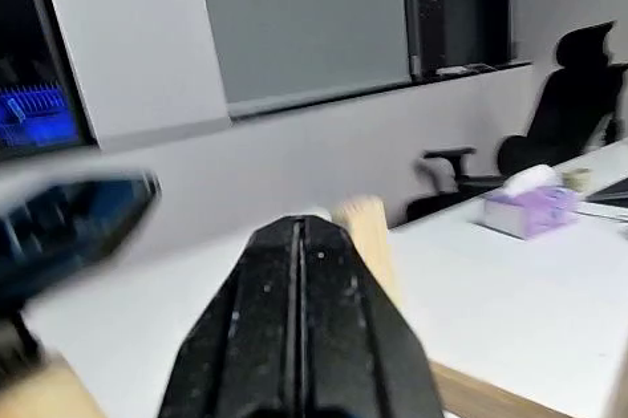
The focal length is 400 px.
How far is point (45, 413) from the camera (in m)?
0.135
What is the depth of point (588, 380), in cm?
37.5
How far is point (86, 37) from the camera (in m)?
1.186
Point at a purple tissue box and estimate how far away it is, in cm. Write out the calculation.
Location: (527, 214)
Opposite edges: (529, 192), (532, 237)
Span in pixels = √((532 − 529)² + (237 − 192)²) = 45 px
Real span ≈ 7.4 cm
Depth = focal length × real span ÷ span in pixels = 400 × 7.4 ÷ 45 = 65.8 cm
